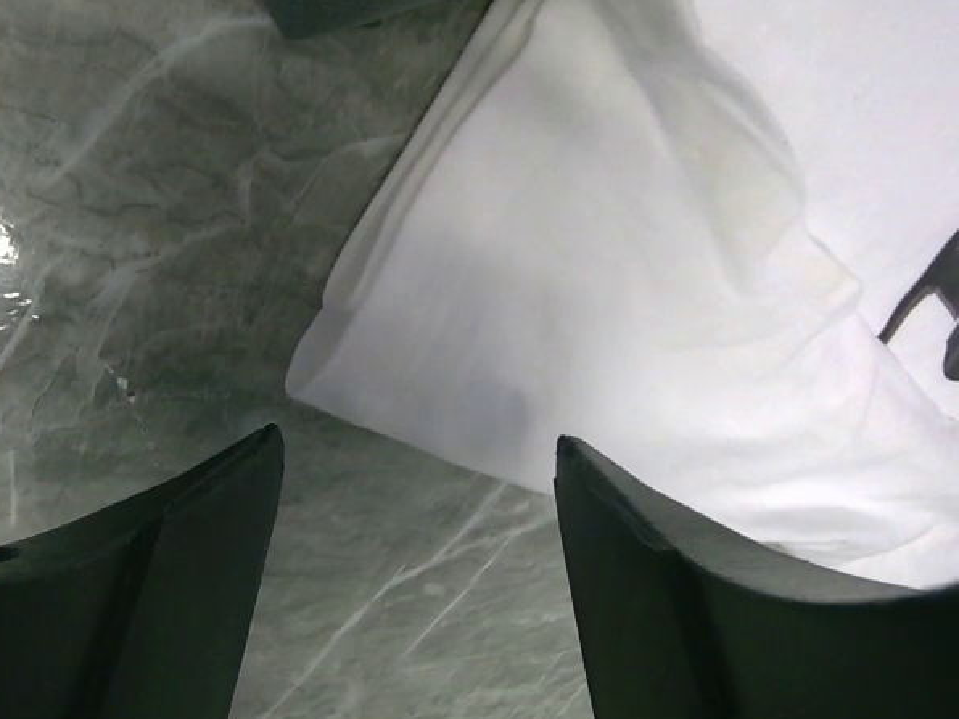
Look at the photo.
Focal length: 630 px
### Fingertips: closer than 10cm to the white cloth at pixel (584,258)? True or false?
true

